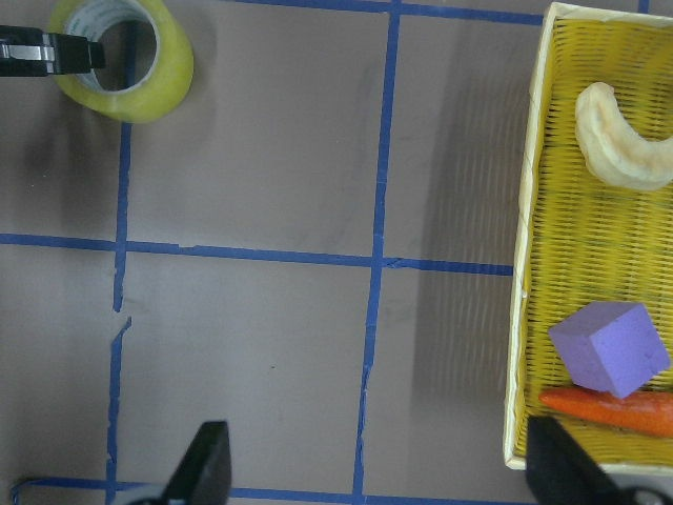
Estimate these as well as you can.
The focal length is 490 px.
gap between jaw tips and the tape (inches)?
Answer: Around 15 inches, I'd say.
